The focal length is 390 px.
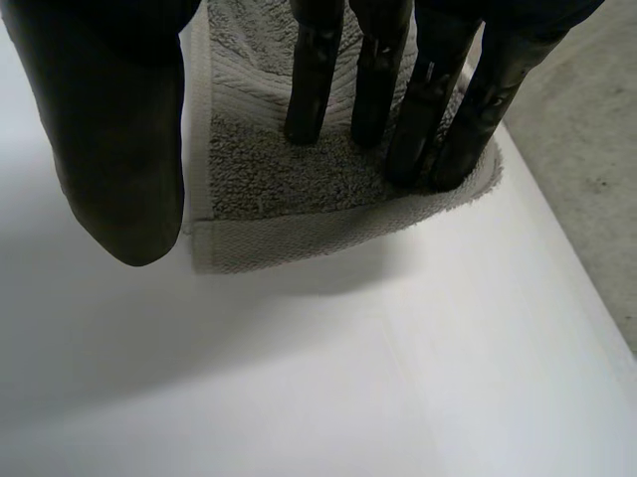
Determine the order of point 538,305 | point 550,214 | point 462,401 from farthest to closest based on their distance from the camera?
point 550,214
point 538,305
point 462,401

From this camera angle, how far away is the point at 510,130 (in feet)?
2.186

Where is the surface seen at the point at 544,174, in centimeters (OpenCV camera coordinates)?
(37.2, -9.9, 63.0)

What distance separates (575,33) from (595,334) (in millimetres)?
457

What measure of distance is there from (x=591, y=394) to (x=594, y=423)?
1.28 inches

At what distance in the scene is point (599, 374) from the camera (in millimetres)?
441

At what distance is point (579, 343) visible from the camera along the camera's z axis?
1.457ft

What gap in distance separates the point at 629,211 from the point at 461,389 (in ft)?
1.454

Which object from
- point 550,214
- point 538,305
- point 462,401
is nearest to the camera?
point 462,401

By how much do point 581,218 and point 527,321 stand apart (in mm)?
301

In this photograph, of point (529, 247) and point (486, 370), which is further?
point (529, 247)

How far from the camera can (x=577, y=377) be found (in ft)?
1.339

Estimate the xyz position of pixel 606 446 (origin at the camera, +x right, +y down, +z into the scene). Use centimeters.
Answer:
(28.9, 21.0, 38.5)

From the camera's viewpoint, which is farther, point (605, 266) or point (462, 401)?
point (605, 266)

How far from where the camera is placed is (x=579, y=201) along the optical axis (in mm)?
595

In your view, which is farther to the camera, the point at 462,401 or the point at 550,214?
the point at 550,214

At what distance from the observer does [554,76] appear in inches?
24.49

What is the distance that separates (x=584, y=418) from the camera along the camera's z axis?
383 millimetres

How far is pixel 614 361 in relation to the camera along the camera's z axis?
488 millimetres

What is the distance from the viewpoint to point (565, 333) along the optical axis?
43.3 centimetres

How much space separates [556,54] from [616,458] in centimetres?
57.0

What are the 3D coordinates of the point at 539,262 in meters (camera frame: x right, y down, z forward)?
(0.271, 0.033, 0.468)

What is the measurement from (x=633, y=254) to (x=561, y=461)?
0.359 meters
